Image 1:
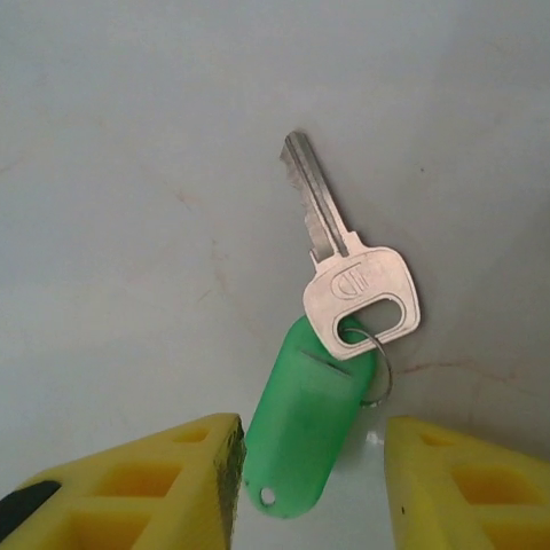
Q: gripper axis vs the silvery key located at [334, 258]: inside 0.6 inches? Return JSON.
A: {"value": false}
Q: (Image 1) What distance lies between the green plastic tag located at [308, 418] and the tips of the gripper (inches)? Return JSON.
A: {"value_in": 0.2}
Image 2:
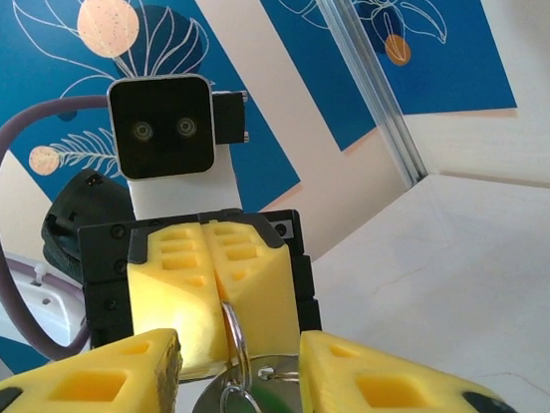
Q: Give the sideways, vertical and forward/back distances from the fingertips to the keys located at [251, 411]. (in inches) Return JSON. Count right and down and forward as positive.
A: {"right_in": 0.1, "down_in": 0.5, "forward_in": -0.3}
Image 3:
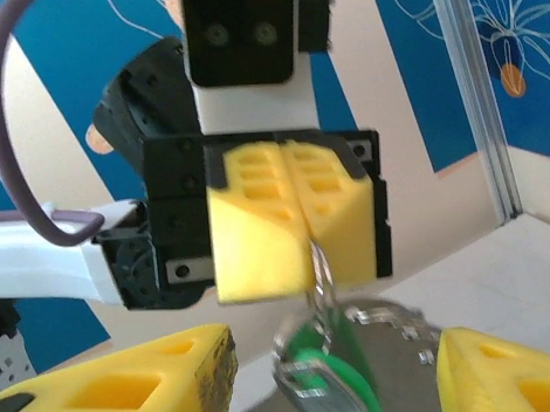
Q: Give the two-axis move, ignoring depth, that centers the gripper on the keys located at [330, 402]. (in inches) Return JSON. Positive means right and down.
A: {"right_in": -0.1, "down_in": 0.9}
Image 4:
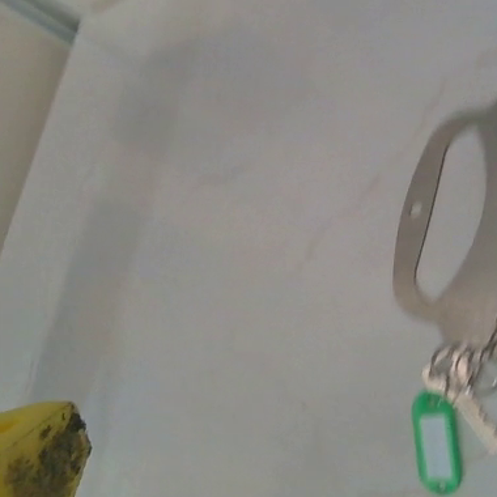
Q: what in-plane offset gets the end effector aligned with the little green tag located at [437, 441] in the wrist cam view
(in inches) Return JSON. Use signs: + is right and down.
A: {"right_in": 2.1, "down_in": 5.0}
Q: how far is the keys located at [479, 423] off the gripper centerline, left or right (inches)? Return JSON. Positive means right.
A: {"right_in": 2.8}
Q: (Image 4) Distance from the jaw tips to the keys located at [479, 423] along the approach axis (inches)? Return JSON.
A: {"value_in": 4.4}
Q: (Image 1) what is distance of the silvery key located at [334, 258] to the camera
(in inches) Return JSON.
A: {"value_in": 3.9}
